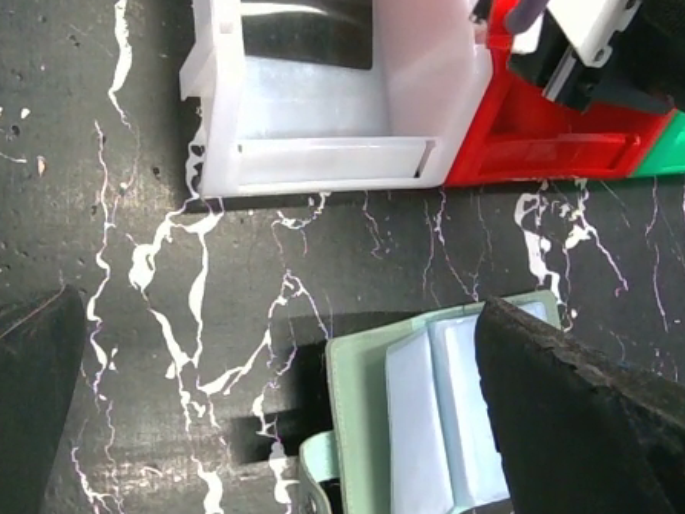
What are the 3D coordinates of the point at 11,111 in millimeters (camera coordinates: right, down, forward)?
(-146, -64, 278)

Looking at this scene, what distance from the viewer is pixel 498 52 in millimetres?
288

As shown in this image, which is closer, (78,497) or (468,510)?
(78,497)

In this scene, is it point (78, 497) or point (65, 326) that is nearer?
point (65, 326)

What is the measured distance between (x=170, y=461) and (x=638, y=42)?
0.851 feet

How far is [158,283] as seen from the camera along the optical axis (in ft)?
0.984

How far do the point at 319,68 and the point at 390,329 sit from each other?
0.444ft

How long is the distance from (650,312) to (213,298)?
0.270m

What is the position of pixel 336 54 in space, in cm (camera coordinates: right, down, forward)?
(-0.4, -10.5, 33.9)

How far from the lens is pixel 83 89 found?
291 mm

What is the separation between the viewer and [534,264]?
386 millimetres

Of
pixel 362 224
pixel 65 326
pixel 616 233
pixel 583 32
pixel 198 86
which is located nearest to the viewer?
pixel 65 326

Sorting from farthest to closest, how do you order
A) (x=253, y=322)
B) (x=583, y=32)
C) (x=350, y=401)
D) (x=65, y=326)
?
(x=253, y=322)
(x=350, y=401)
(x=583, y=32)
(x=65, y=326)

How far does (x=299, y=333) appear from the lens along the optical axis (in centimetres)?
32.6

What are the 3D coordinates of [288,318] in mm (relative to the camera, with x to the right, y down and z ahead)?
(-27, 30, 325)

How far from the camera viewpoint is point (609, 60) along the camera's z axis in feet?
0.829

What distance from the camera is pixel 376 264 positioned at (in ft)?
1.133

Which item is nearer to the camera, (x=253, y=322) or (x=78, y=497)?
(x=78, y=497)

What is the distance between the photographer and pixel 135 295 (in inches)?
11.63

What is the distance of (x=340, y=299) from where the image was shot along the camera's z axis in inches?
13.25

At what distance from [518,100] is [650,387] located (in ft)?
0.773

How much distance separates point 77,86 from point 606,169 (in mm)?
279

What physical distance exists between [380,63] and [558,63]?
0.113 metres
